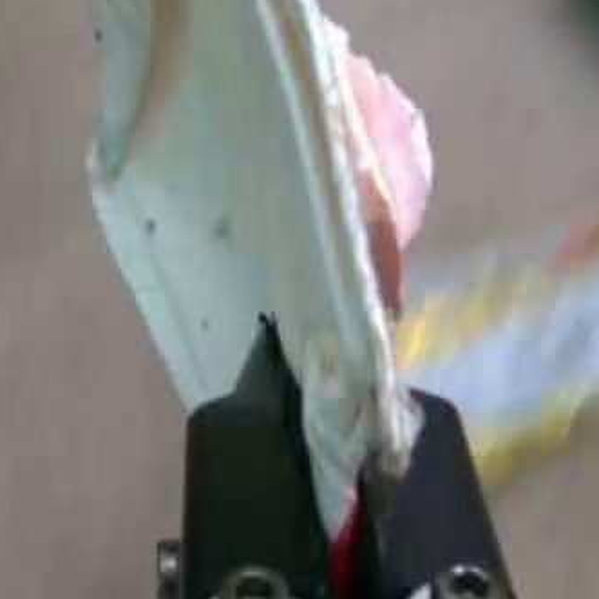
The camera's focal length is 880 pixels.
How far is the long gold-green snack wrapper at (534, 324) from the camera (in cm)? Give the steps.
Real size ≈ 8.1 cm
Opposite edges: (486, 246), (589, 412)
Apparent size = √((589 − 486)² + (412 − 246)²) = 195 px
Depth = focal length × real size / apparent size = 880 × 8.1 / 195 = 36.6 cm
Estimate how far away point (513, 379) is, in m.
0.354
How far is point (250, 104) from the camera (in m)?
0.120
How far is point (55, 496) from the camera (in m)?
0.315
